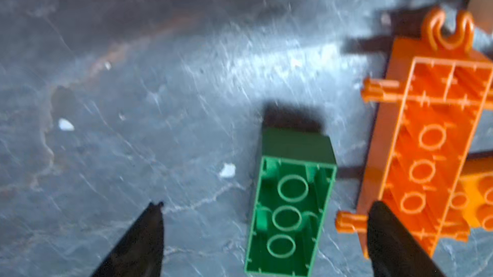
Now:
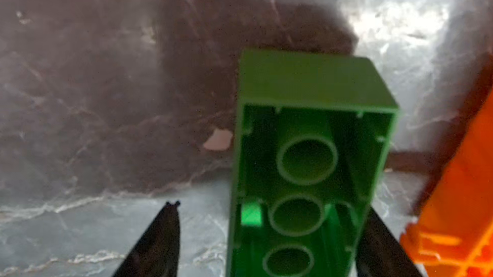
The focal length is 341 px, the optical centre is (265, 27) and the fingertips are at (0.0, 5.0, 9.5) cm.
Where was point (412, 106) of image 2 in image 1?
[337, 141]
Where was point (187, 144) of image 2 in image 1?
[210, 174]
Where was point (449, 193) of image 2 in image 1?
[365, 189]
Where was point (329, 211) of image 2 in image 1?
[304, 217]
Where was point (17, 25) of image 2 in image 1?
[119, 120]
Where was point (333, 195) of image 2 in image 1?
[306, 208]
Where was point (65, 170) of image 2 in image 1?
[144, 196]
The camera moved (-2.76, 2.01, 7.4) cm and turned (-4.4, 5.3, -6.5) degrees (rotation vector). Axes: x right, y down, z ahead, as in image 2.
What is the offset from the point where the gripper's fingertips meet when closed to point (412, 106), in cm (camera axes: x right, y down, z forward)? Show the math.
Match in image 1: (337, 141)
Lens distortion: small
Without the rotation = (337, 141) rotated by (4.4, -5.3, 6.5) degrees = (292, 117)
Parallax in x = 292 - 412 = -120 px
Pixels from centre = 292 - 265 = 27 px
Depth = (focal length * move right - pixels from centre * move ahead) / parallax = (341 * (-2.76) - 27 * 7.4) / (-120) = (-941.16 - 199.8) / (-120) = -1140.96 / (-120) = 9.5 cm
Right of the camera = (x - centre x) * depth / focal length = (412 - 265) * 9.5 / 341 = 4.1 cm
Down from the camera = (y - centre y) * depth / focal length = (106 - 27) * 9.5 / 341 = 2.2 cm
Offset = (right, down, depth) - fingertips = (4.1, 2.2, 9.5) - (0.0, 5.0, 9.5) = (4.1, -2.8, 0.0) cm
Between the fingers? no
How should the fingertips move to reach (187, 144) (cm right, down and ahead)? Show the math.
Match in image 1: (210, 174)
Lens distortion: small, but non-square pixels can throw off triangulation
Estimated depth ~ 9.7 cm
Right of the camera ~ -2.2 cm
Down from the camera ~ 3.1 cm
Offset = (right, down, depth) - fingertips = (-2.2, 3.1, 9.7) - (0.0, 5.0, 9.5) = (-2.2, -1.9, 0.2) cm
Between the fingers? maybe
